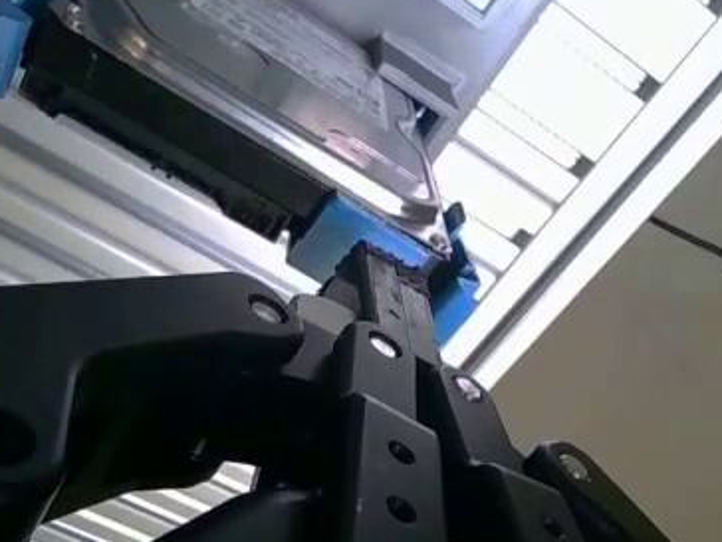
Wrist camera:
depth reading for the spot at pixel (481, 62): 12.3 in
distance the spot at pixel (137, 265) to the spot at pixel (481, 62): 7.0 in
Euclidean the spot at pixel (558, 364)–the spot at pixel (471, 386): 51.6 in
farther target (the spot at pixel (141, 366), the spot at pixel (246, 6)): the spot at pixel (246, 6)
